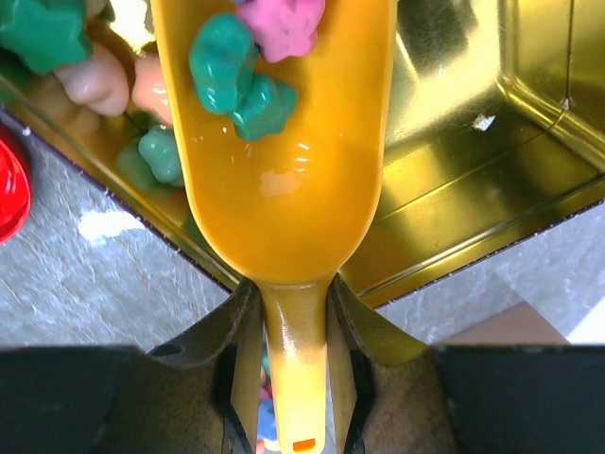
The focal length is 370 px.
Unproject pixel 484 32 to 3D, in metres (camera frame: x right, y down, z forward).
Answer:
(0.085, -0.090, 0.169)

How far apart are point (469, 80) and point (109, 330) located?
0.23 m

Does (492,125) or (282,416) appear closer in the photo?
(282,416)

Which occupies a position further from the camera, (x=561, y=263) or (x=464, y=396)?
(x=561, y=263)

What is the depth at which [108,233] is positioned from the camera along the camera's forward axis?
0.549ft

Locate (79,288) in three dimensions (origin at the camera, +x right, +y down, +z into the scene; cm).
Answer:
(-10.9, 3.0, 18.0)

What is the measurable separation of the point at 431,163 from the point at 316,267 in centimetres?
11.8

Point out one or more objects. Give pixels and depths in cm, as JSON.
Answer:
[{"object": "yellow scoop", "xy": [284, 189], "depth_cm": 11.9}, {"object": "tin", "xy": [473, 142], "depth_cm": 19.8}]

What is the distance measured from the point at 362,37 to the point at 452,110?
0.365 ft

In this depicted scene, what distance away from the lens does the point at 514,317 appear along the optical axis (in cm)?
38.2

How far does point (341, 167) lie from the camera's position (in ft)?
0.39

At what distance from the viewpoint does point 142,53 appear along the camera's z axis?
125mm

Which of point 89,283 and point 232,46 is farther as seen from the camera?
point 89,283

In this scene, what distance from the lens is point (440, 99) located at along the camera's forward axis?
0.18 meters

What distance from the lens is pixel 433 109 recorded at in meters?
0.19

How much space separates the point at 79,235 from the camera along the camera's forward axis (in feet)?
0.53

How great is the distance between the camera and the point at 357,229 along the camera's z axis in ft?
0.38

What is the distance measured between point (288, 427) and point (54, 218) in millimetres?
129
